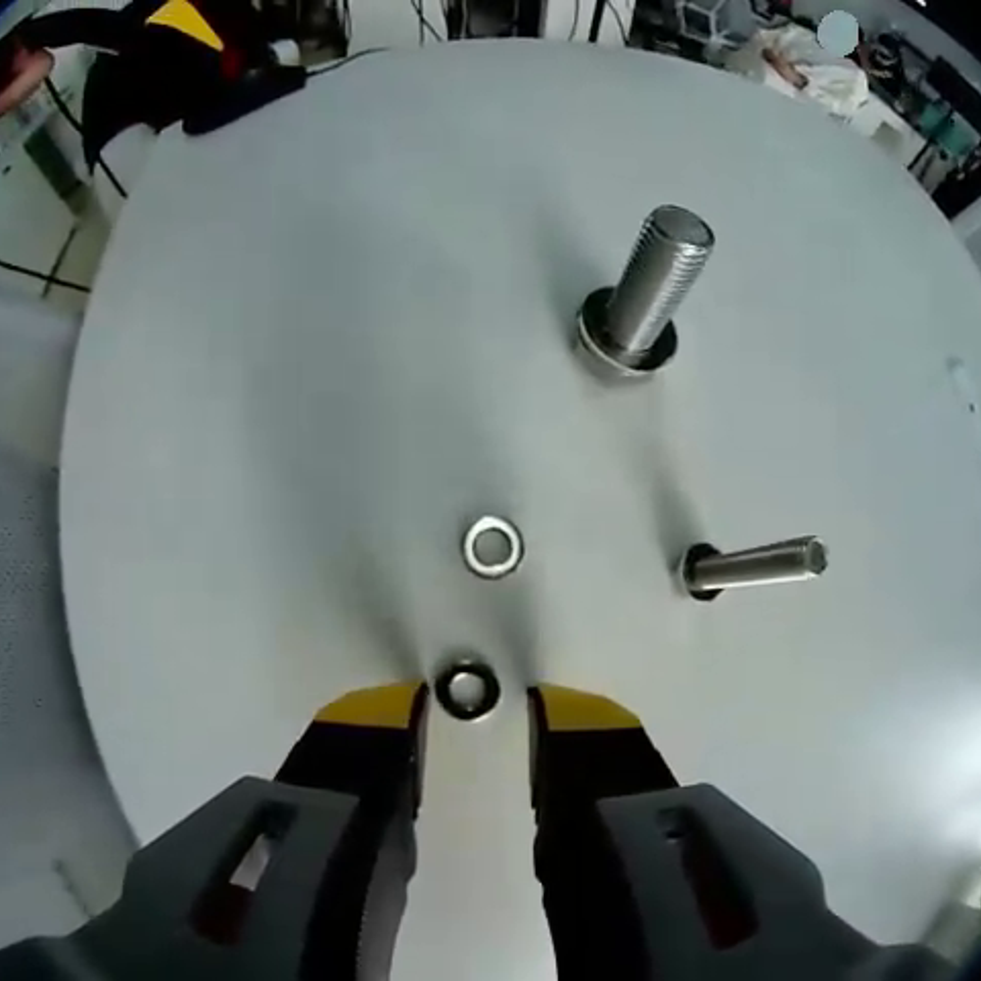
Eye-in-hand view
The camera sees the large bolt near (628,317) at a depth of 12 centimeters.
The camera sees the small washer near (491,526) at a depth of 13 centimeters.
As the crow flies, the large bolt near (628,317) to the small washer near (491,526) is 8 centimeters.
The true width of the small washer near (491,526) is 2 centimeters.
